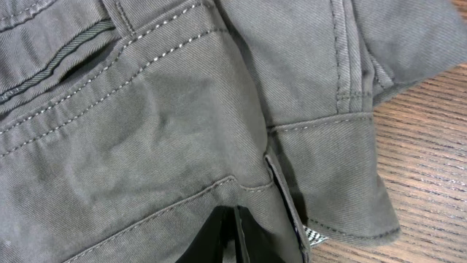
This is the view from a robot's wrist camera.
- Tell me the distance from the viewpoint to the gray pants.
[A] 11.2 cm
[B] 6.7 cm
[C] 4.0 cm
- A
